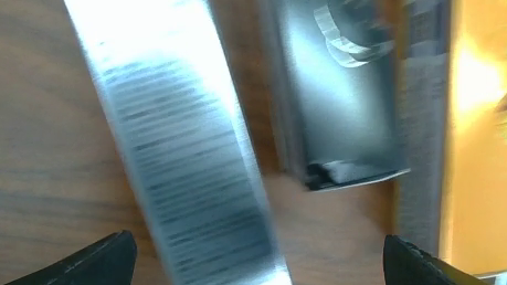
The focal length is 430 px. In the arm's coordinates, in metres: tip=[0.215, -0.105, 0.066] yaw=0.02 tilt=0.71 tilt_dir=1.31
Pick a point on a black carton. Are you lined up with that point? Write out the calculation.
Black carton: pixel (335, 51)
Where the gripper would land if lowered straight down: (248, 232)
Error right in the image ≈ 0.029 m
Error up in the image ≈ 0.066 m
Image right, in the arm's axes = (cos(yaw), sin(yaw)) = (cos(0.02), sin(0.02)) = (1.000, 0.020)
Image up, in the arm's axes = (-sin(yaw), cos(yaw)) = (-0.020, 1.000)
Move = error right · image right + error up · image up = 0.029 · (1.000, 0.020) + 0.066 · (-0.020, 1.000) = (0.028, 0.067) m
Target = tip + move = (0.215, -0.105) + (0.028, 0.067) = (0.243, -0.038) m
Distance to move = √(0.028² + 0.067²) = 0.073 m
Lined up (within 0.02 m)? 0.073 ≥ 0.02, so no
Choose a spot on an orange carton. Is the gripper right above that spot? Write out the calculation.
Orange carton: pixel (484, 84)
Where the gripper would land if lowered straight down: (248, 232)
Error right in the image ≈ 0.092 m
Error up in the image ≈ 0.057 m
Image right, in the arm's axes = (cos(yaw), sin(yaw)) = (cos(0.02), sin(0.02)) = (1.000, 0.020)
Image up, in the arm's axes = (-sin(yaw), cos(yaw)) = (-0.020, 1.000)
Move = error right · image right + error up · image up = 0.092 · (1.000, 0.020) + 0.057 · (-0.020, 1.000) = (0.091, 0.059) m
Target = tip + move = (0.215, -0.105) + (0.091, 0.059) = (0.306, -0.046) m
Distance to move = √(0.091² + 0.059²) = 0.108 m
Lined up (within 0.02 m)? 0.108 ≥ 0.02, so no
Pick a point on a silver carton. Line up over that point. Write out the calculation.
Silver carton: pixel (186, 149)
Where the gripper would land if lowered straight down: (248, 232)
Error right in the image ≈ -0.022 m
Error up in the image ≈ 0.032 m
Image right, in the arm's axes = (cos(yaw), sin(yaw)) = (cos(0.02), sin(0.02)) = (1.000, 0.020)
Image up, in the arm's axes = (-sin(yaw), cos(yaw)) = (-0.020, 1.000)
Move = error right · image right + error up · image up = -0.022 · (1.000, 0.020) + 0.032 · (-0.020, 1.000) = (-0.023, 0.032) m
Target = tip + move = (0.215, -0.105) + (-0.023, 0.032) = (0.192, -0.073) m
Distance to move = √((-0.023)² + 0.032²) = 0.039 m
Already lined up (within 0.02 m)? 0.039 ≥ 0.02, so no
